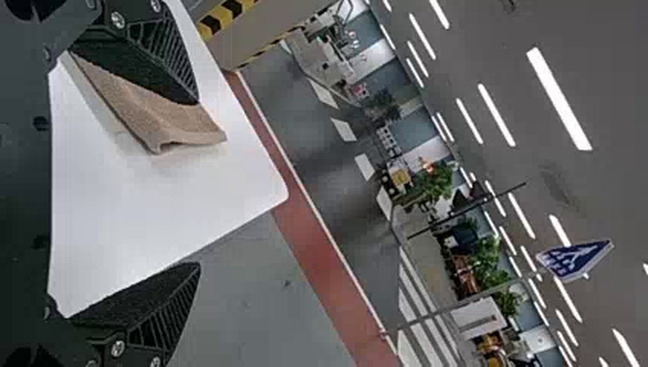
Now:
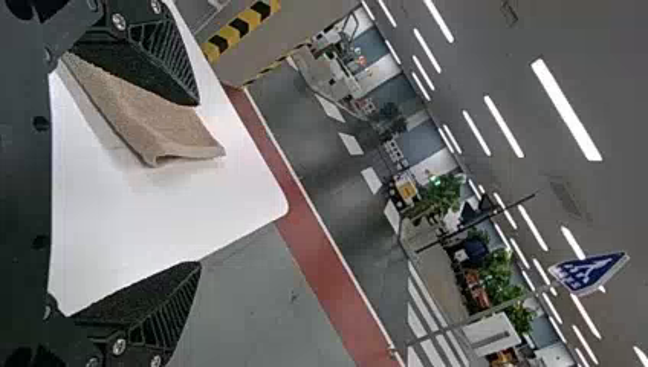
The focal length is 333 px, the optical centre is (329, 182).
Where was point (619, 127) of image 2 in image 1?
[611, 118]
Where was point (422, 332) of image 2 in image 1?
[412, 316]
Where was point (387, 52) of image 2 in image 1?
[381, 37]
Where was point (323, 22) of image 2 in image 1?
[316, 6]
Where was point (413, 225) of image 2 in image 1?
[405, 212]
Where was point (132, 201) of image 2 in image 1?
[136, 189]
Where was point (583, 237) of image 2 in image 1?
[569, 226]
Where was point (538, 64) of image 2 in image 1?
[533, 52]
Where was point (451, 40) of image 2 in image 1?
[447, 26]
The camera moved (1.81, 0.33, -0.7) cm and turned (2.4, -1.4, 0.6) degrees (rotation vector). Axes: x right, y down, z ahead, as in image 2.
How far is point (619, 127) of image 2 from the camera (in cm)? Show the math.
In image 1: (611, 118)
Lens distortion: small
With the camera's turn undone = (611, 118) rotated by (-2.4, 1.4, -0.6) degrees = (622, 128)
Parallax in x = 622 - 619 = 3 px, too small to triangulate
Depth ≈ 291.2 cm
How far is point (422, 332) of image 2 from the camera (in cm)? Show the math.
In image 1: (412, 316)
Lens distortion: small
With the camera's turn undone = (412, 316) rotated by (-2.4, 1.4, -0.6) degrees = (424, 332)
Parallax in x = 424 - 422 = 2 px, too small to triangulate
Depth ≈ 445.9 cm
